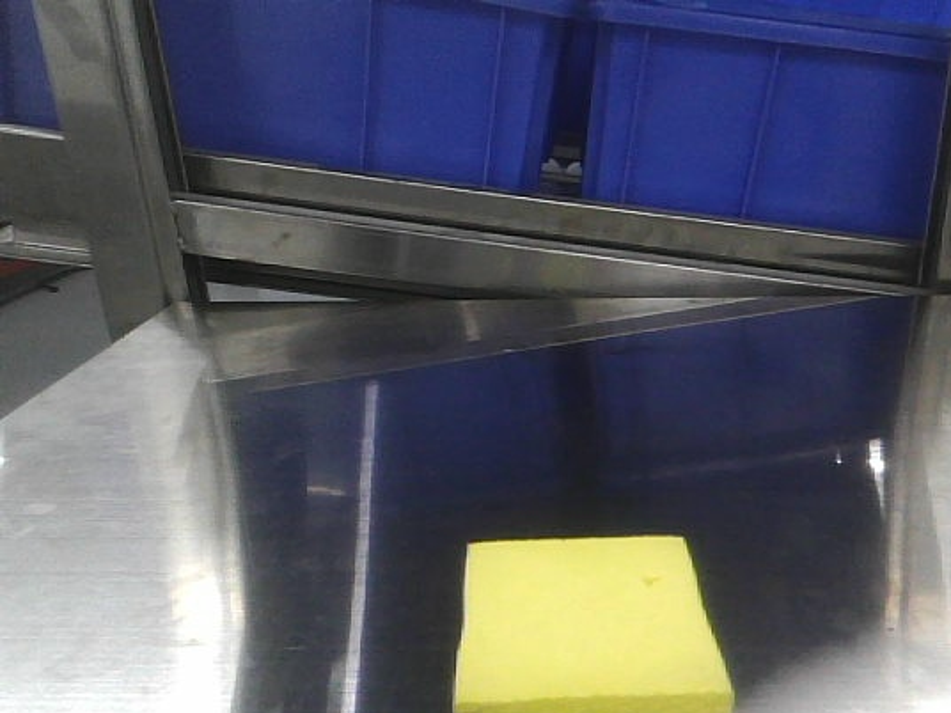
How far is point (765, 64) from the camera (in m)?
0.673
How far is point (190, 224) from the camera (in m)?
0.651
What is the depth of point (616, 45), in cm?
67.8
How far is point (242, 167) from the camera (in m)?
0.680
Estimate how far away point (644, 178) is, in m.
0.709
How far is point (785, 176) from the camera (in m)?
0.706
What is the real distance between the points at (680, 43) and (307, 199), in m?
0.314
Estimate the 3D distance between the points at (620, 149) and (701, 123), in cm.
6.8
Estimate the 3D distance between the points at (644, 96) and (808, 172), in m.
0.146
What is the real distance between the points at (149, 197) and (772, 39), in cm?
47.6
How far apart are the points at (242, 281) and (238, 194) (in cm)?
8.8
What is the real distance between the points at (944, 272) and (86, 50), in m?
0.632
